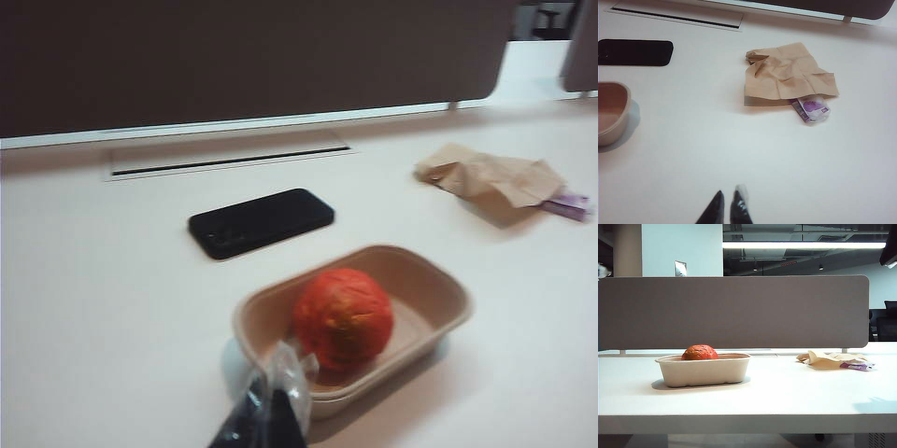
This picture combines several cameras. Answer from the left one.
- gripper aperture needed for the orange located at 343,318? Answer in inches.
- 2.9 inches
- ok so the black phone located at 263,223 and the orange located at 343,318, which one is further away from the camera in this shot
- The black phone
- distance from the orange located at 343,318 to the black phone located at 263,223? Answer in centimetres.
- 21.9 centimetres
